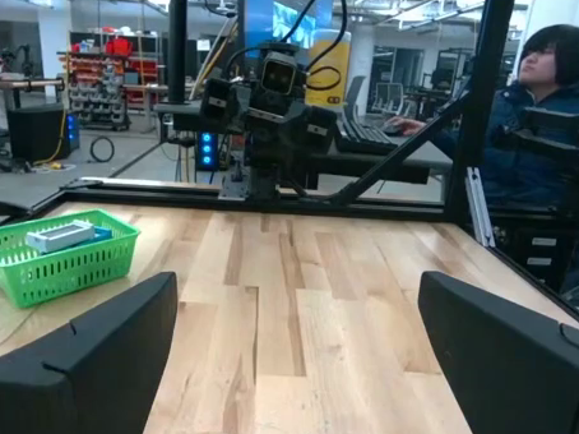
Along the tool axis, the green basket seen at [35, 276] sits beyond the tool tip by 10.8 inches.
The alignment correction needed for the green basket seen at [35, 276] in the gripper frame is 9.6 inches left and 5.8 inches down.
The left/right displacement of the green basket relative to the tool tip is 9.6 inches left.
